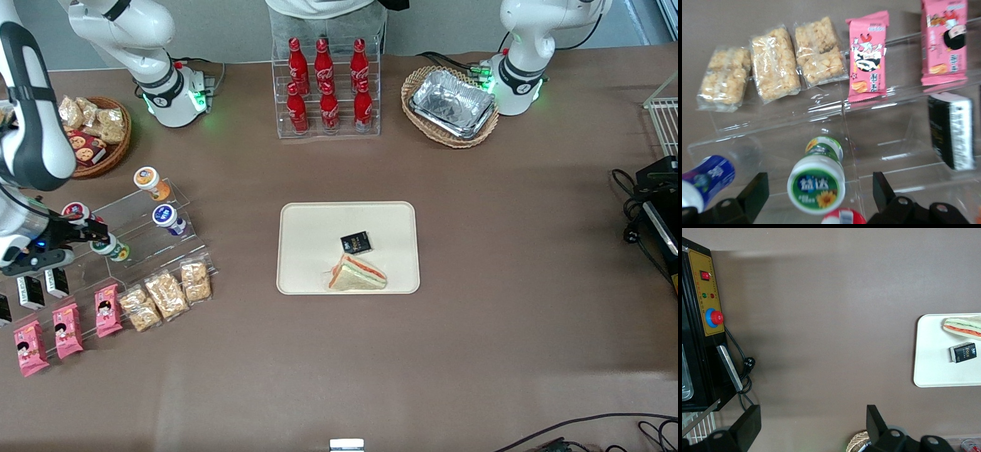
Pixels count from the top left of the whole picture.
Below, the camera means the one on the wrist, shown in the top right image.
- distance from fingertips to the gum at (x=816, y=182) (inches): 0.7
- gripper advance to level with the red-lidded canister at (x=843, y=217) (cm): 1.8
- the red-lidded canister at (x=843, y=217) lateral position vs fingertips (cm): 2.0 right
